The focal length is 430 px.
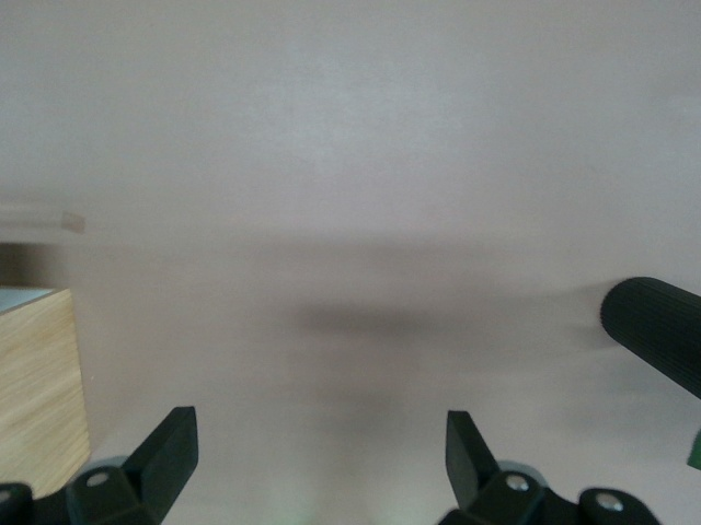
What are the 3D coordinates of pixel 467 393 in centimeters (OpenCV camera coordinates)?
(15.7, 17.8, 58.3)

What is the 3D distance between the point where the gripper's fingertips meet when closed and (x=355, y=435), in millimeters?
475

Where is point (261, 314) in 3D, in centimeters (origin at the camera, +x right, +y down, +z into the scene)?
(-12.2, 6.7, 56.2)

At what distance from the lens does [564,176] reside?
1.695ft

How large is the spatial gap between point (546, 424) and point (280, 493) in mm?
397

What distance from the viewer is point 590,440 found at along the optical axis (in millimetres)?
597

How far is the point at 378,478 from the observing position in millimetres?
616

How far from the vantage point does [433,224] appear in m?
0.53

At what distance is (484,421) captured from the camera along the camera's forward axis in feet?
1.94

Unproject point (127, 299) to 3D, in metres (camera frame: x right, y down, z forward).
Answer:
(-0.300, 0.047, 0.560)

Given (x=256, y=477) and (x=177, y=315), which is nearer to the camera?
(x=177, y=315)

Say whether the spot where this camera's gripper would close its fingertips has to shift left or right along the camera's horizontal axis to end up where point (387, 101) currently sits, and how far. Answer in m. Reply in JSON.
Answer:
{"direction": "right", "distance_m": 0.051}

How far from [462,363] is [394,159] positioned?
0.29 meters

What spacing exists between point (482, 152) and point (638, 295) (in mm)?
253

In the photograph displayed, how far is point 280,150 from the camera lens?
0.52 m

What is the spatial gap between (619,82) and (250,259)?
49.3cm

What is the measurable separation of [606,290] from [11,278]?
78.2 cm

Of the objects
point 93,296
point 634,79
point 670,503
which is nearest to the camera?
point 634,79

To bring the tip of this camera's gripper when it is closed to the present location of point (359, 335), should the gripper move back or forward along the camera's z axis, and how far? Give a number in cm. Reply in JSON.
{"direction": "forward", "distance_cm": 40.3}

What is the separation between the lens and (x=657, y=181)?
20.31 inches

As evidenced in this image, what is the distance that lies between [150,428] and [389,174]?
19.26 inches

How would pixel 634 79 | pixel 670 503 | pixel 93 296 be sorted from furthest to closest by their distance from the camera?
pixel 670 503
pixel 93 296
pixel 634 79

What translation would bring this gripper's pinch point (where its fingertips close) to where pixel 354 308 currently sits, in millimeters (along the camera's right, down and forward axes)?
(12, -1, 395)

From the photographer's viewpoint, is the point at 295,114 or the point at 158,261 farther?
the point at 158,261

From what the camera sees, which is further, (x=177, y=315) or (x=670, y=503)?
(x=670, y=503)

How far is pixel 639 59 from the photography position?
48.6 centimetres

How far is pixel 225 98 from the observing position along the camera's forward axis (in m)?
0.50
